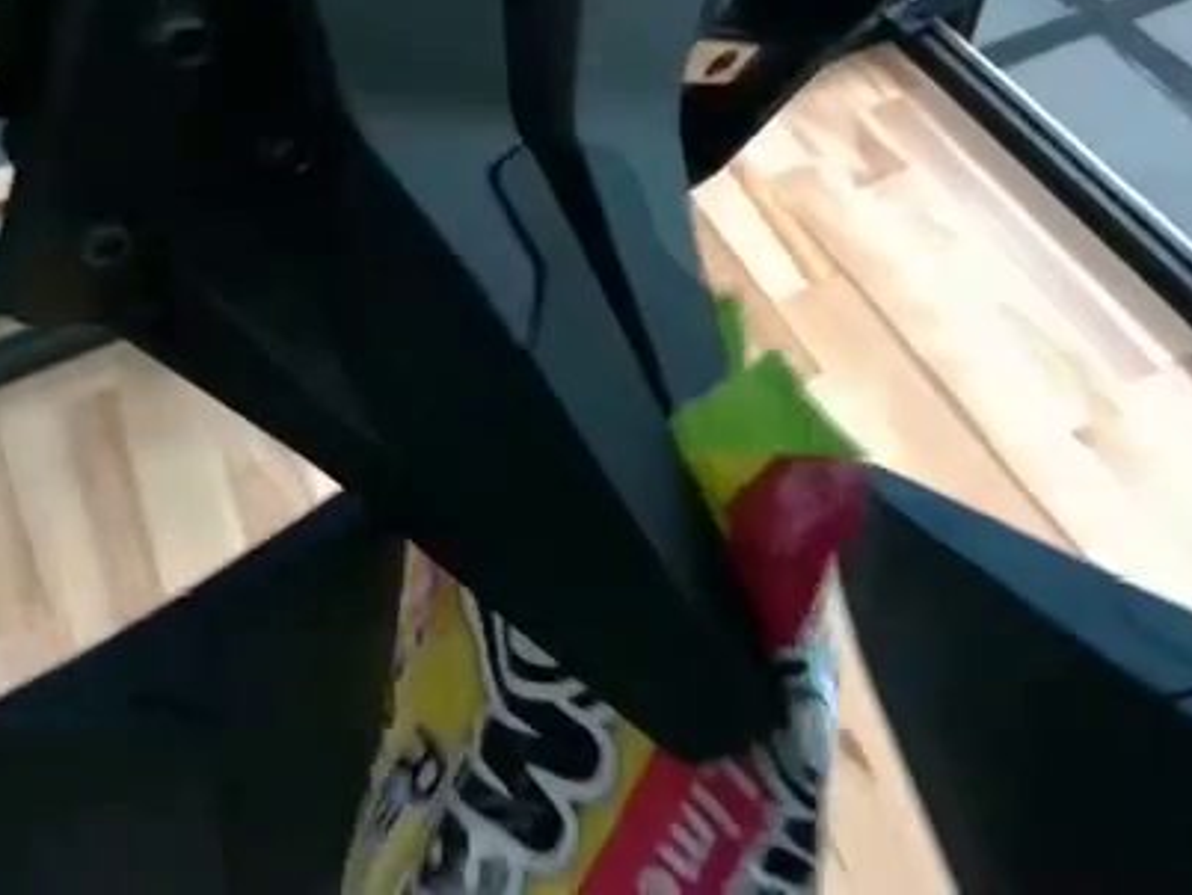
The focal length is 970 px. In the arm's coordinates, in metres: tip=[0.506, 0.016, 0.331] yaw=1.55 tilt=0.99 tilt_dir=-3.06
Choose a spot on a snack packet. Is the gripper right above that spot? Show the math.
Snack packet: at (615, 777)
Where the gripper would land: (643, 521)
Gap right in the picture ~ -0.004 m
Gap up in the picture ~ -0.028 m
Picture right, in the arm's axes = (cos(yaw), sin(yaw)) = (cos(1.55), sin(1.55)) = (0.021, 1.000)
Picture up, in the arm's axes = (-sin(yaw), cos(yaw)) = (-1.000, 0.021)
Move = gap right * picture right + gap up * picture up = -0.004 * (0.021, 1.000) + (-0.028) * (-1.000, 0.021) = (0.028, -0.005) m
New position = tip + move = (0.506, 0.016) + (0.028, -0.005) = (0.534, 0.011) m
Length of the move = sqrt(0.028**2 + (-0.005)**2) = 0.028 m
Lined up (within 0.02 m)? 0.028 >= 0.02, so no
